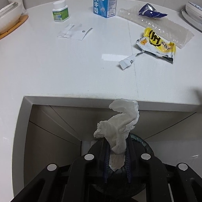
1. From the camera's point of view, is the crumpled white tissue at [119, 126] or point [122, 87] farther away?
That would be point [122, 87].
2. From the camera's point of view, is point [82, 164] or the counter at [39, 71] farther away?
That would be the counter at [39, 71].
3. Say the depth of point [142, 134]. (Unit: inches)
Around 21.3in.
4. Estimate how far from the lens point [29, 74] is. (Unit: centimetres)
Close to 21.6cm.
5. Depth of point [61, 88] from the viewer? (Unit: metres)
Maybe 0.198m.
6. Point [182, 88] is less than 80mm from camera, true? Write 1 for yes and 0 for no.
0
